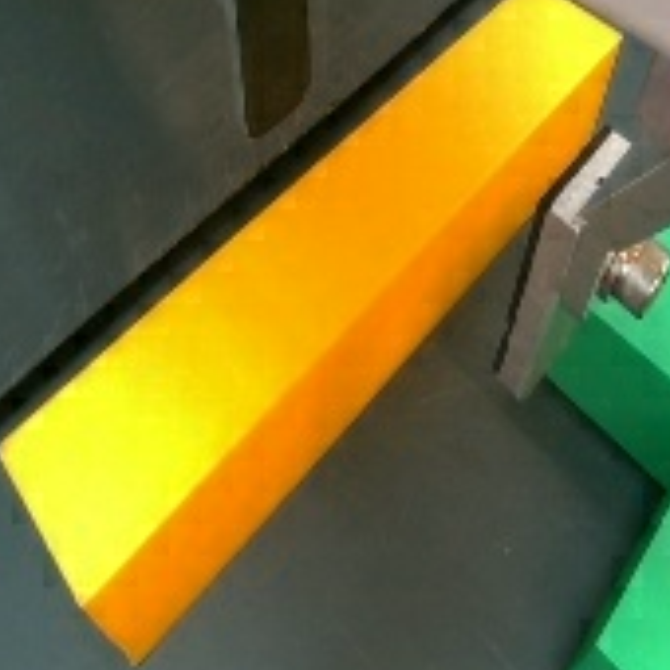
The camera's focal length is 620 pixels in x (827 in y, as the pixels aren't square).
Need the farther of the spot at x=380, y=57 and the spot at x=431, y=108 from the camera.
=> The spot at x=380, y=57.
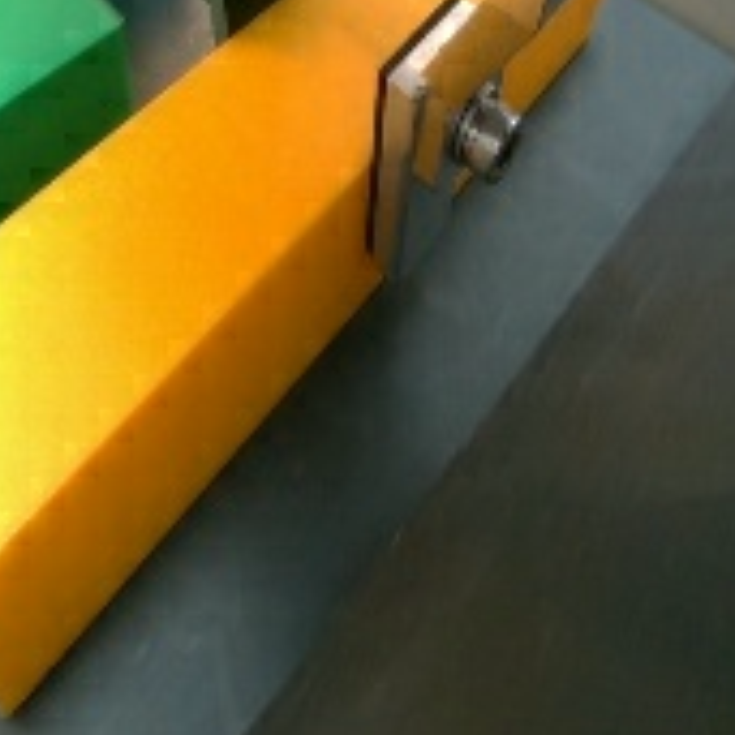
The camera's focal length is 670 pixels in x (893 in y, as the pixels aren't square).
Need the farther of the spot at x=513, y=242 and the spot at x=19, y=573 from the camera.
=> The spot at x=513, y=242.
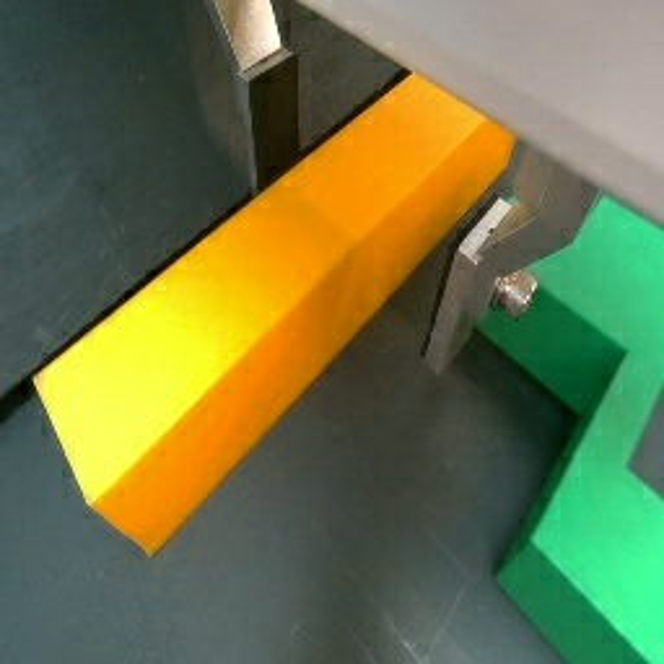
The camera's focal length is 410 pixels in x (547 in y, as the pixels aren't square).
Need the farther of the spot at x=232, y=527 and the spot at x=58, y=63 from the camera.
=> The spot at x=58, y=63.
